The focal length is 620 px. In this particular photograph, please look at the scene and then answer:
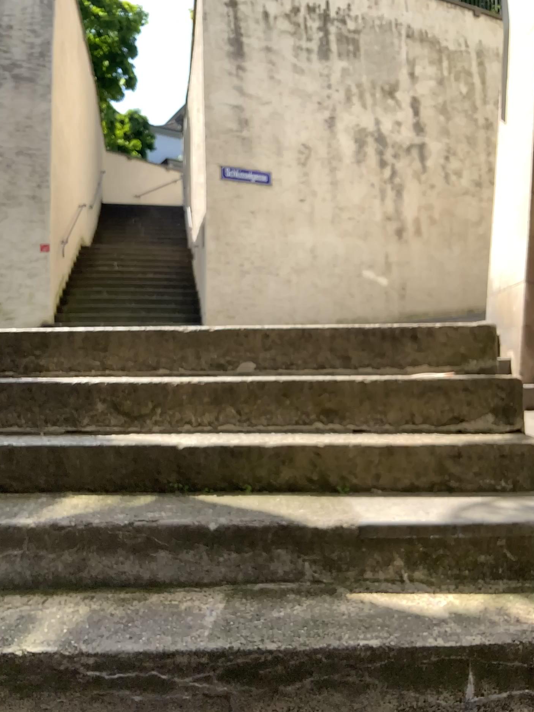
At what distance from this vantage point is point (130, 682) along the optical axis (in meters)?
1.20

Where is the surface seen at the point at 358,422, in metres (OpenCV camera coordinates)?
(0.30, 0.22, 2.04)

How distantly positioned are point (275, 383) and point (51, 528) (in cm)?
87

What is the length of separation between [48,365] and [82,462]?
0.67 metres

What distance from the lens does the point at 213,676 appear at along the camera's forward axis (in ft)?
3.92

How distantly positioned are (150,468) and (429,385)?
937 millimetres

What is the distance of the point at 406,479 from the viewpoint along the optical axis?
1755 mm

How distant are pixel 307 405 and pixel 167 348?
0.61 meters

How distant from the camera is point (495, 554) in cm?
149

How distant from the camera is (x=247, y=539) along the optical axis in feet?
4.89

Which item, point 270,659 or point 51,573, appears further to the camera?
point 51,573

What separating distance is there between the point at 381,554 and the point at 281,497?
339 mm

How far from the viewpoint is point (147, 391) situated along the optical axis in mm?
2069

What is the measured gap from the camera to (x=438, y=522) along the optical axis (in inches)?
58.4

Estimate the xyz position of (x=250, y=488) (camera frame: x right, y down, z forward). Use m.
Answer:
(-0.05, 0.38, 1.78)

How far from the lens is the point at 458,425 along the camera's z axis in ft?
6.63

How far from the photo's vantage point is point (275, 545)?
149 cm

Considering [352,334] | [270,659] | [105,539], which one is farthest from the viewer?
[352,334]

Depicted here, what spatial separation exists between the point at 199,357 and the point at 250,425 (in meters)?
0.42

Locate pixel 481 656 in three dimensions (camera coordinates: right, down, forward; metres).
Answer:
(0.42, 0.58, 1.20)

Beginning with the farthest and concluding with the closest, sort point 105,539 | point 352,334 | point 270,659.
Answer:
point 352,334, point 105,539, point 270,659

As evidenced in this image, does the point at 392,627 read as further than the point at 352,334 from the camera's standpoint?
No
